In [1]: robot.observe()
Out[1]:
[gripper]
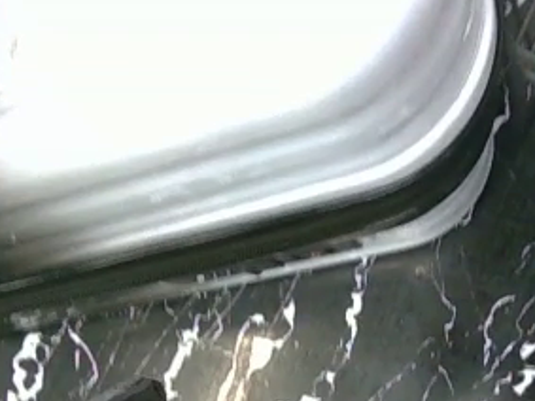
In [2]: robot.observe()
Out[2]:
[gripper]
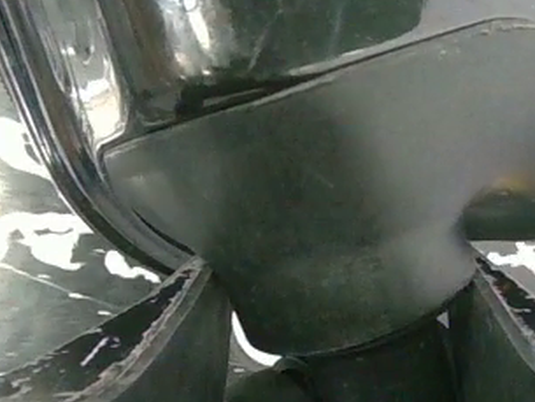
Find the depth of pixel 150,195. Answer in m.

0.120 m

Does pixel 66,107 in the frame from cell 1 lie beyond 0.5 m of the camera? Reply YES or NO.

NO

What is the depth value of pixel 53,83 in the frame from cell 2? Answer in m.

0.123 m

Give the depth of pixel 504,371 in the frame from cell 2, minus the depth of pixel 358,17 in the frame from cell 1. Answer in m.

-0.116 m

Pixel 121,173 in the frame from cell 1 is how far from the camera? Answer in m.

0.256 m

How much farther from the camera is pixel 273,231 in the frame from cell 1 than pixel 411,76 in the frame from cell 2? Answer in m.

0.205 m

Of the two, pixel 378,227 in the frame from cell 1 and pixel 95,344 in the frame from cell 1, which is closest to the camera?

pixel 378,227 in the frame from cell 1

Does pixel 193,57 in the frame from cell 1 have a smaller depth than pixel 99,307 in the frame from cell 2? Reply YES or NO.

YES

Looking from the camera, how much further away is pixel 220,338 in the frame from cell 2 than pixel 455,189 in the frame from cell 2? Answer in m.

0.027 m

